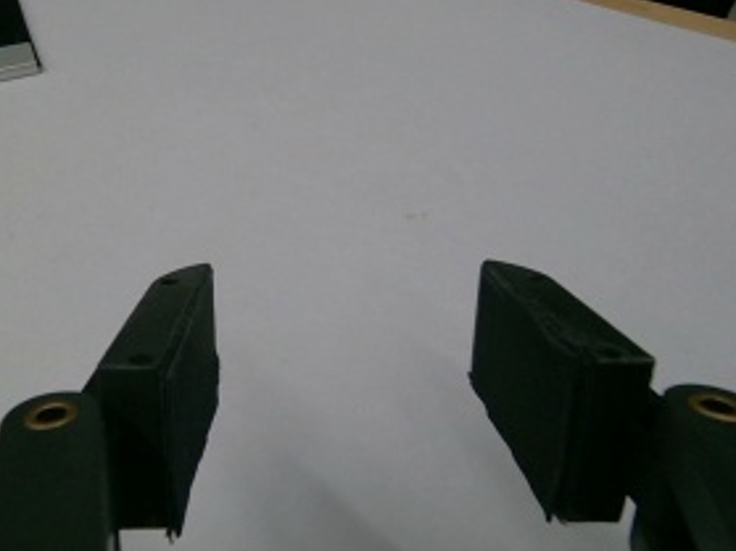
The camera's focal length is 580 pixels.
point column 560, row 191 camera distance: 9.3 inches
closer one (point column 579, row 217, point column 397, row 315): Point column 397, row 315
point column 360, row 415 depth (from camera): 6.2 inches
which nearer point column 325, row 512 or point column 167, row 32: Point column 325, row 512
point column 571, row 183 range from camera: 9.5 inches
